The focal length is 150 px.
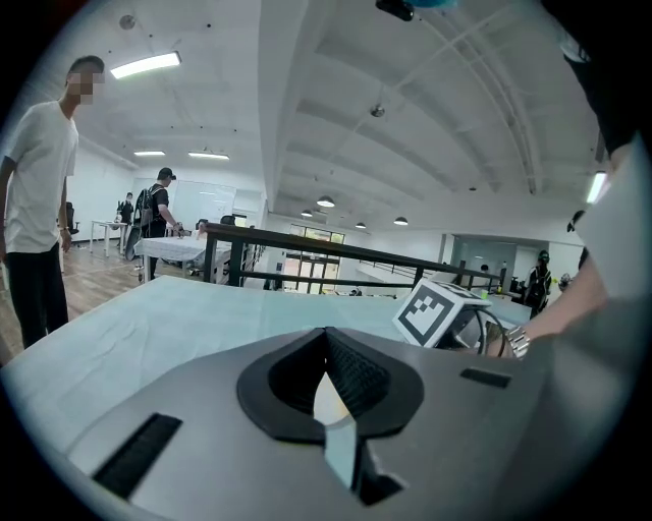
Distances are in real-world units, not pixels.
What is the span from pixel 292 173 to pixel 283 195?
4.150ft

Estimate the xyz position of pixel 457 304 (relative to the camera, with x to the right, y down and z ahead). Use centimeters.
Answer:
(11.7, 4.2, 10.8)

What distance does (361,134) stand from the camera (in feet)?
9.28

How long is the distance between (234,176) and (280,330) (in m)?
5.37

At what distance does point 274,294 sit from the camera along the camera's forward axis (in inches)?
24.55

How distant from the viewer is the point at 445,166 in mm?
3101

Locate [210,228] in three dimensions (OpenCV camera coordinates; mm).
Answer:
(-577, -145, 661)

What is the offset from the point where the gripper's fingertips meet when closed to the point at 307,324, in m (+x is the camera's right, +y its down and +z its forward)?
(-0.064, 0.153, 0.338)

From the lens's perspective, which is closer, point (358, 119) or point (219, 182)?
point (358, 119)

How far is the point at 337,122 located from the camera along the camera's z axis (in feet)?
8.45

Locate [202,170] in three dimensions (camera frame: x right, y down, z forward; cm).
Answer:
(-389.8, -275.5, 370.7)

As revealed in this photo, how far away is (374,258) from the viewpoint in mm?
999

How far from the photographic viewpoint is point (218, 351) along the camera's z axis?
9.80 inches

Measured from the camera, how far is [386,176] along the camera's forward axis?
422.2 cm

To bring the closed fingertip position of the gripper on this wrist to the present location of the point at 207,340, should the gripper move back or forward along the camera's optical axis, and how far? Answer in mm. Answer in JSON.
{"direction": "forward", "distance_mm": 155}

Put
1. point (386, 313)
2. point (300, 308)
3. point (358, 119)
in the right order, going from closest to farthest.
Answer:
1. point (300, 308)
2. point (386, 313)
3. point (358, 119)

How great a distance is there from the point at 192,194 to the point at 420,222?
788.8cm

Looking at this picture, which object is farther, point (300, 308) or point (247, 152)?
point (247, 152)

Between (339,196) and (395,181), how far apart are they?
221.5 centimetres

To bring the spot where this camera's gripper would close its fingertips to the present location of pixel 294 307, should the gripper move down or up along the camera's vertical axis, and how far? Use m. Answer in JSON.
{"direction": "down", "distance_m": 0.134}

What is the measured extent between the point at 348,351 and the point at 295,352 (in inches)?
1.18

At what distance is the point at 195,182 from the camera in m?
3.68

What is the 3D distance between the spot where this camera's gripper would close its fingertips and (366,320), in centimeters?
49.0

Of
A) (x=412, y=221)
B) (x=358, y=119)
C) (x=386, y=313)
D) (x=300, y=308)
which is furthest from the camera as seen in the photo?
(x=412, y=221)

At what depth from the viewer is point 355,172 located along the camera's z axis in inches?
168.14

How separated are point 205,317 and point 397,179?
5.38 m

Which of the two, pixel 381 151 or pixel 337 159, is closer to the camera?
pixel 381 151
